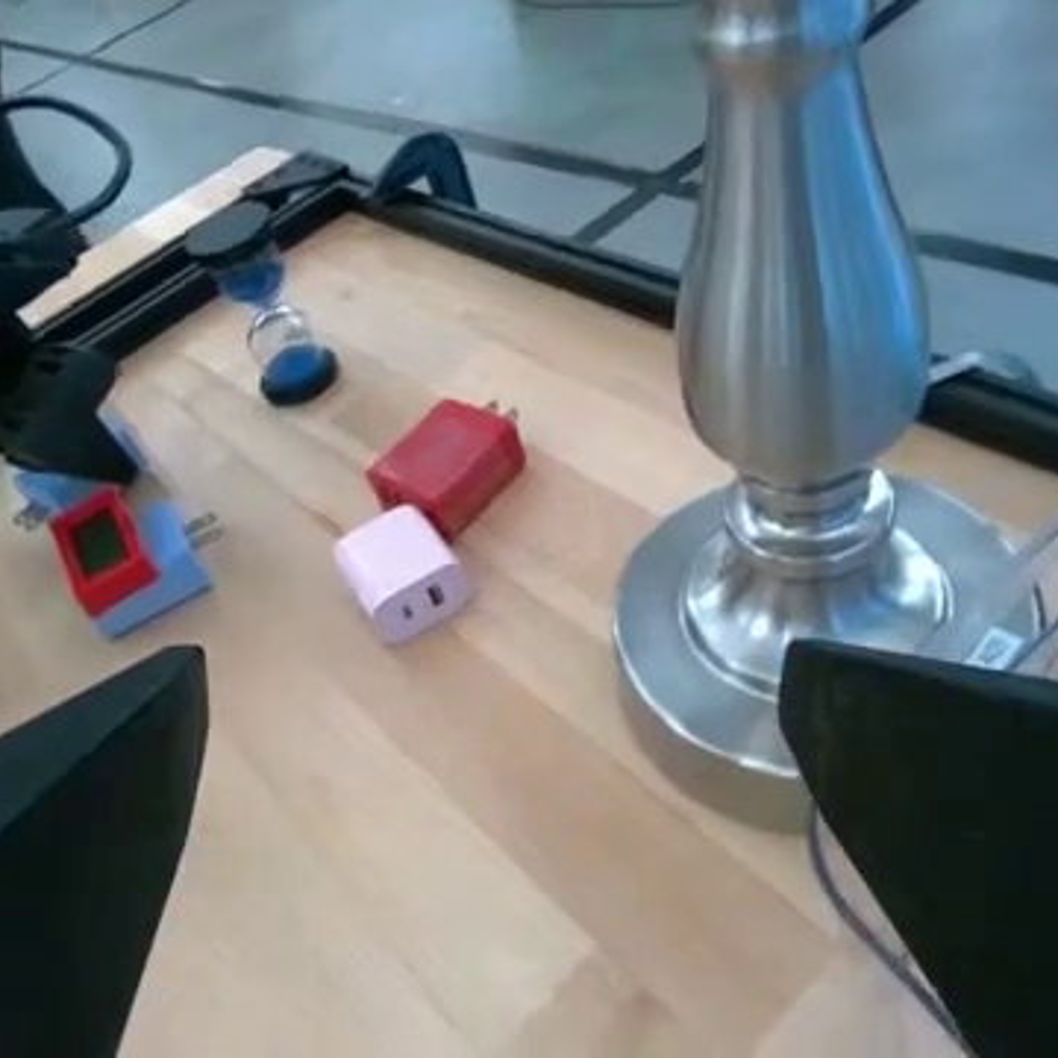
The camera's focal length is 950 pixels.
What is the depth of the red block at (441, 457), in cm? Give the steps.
Actual size ≈ 4.8 cm
Edges: (414, 430), (489, 505)
Size in the image = √((489 - 414)² + (505 - 430)²) = 106 px
Depth = focal length · actual size / size in the image = 950 · 4.8 / 106 = 43.0 cm
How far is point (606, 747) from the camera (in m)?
0.325
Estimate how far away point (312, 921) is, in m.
0.314
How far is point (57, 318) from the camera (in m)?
0.648
